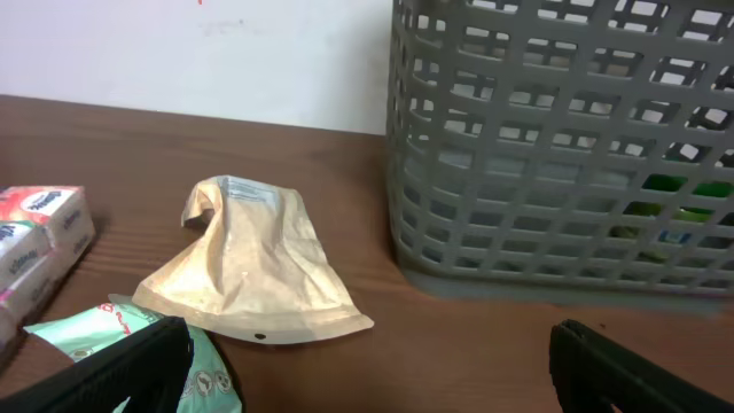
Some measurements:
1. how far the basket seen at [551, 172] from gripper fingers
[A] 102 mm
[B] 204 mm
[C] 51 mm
[B] 204 mm
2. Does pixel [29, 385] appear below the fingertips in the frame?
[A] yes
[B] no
[A] yes
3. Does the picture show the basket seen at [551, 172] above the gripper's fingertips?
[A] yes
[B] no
[A] yes
